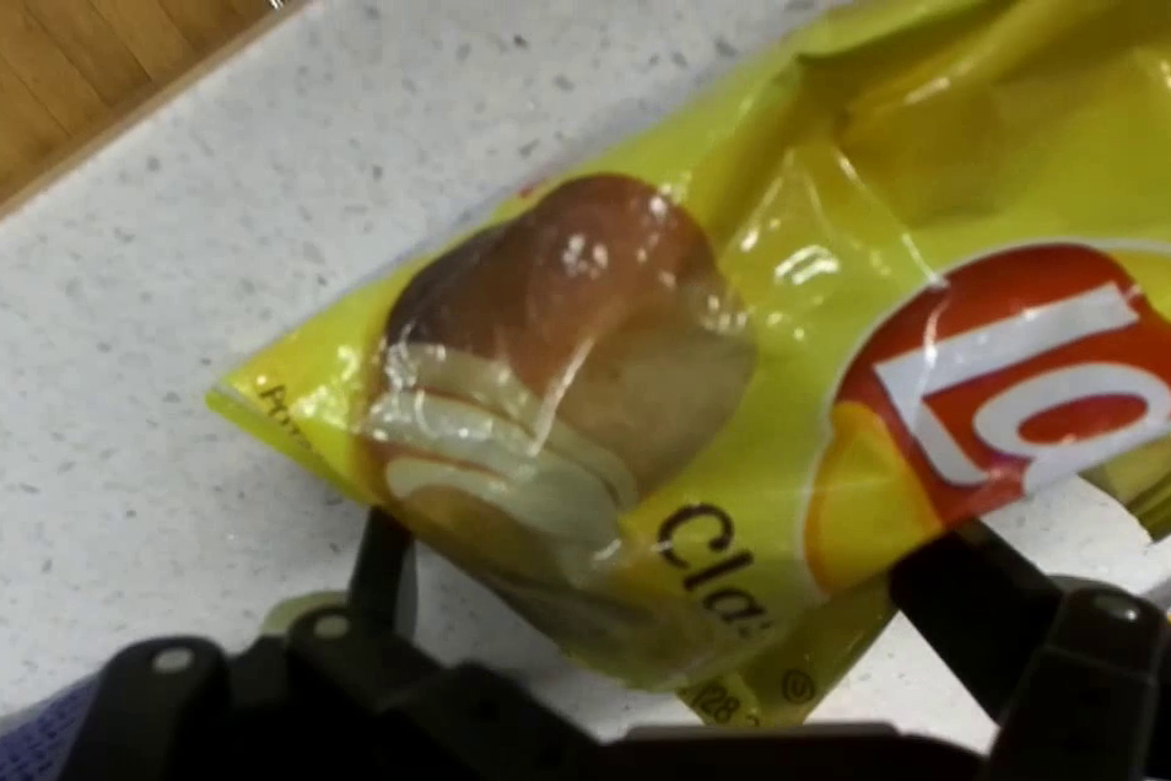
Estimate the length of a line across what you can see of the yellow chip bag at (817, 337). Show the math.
True size ~ 5.6 cm
Endpoints: (682, 111), (935, 535)
Size in pixels = sqrt((935 - 682)**2 + (535 - 111)**2) = 494 px
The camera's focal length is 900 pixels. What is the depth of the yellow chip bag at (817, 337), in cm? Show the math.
Depth = focal length * true size / size in pixels = 900 * 5.6 / 494 = 10.2 cm
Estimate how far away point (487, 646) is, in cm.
19.1
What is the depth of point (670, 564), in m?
0.115
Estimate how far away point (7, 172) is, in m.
0.980
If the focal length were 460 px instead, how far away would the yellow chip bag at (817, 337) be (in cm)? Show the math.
Depth = focal length * true size / size in pixels = 460 * 5.6 / 494 = 5.2 cm
